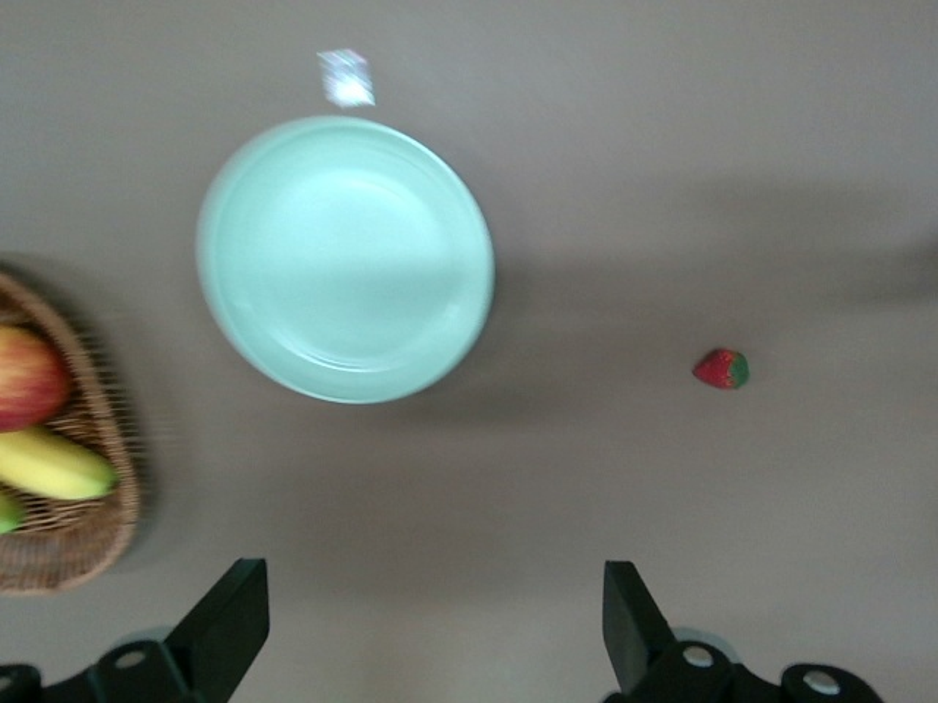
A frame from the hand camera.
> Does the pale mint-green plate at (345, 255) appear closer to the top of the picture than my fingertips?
Yes.
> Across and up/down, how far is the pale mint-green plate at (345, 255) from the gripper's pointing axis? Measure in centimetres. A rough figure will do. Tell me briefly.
Go 8 cm to the left and 11 cm up.
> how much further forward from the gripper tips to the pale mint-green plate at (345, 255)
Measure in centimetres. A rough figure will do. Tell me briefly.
It's 26 cm.
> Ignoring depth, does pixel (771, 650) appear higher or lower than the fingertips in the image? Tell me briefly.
In the image, pixel (771, 650) appears lower than the fingertips.
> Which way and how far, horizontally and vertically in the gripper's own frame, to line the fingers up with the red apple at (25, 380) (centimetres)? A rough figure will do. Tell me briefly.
It's 29 cm to the left and 3 cm up.
